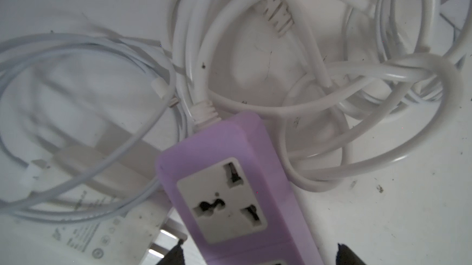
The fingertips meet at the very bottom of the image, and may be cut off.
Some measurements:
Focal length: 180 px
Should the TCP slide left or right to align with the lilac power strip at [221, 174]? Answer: Left.
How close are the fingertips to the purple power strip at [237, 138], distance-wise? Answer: Around 6.0 centimetres.
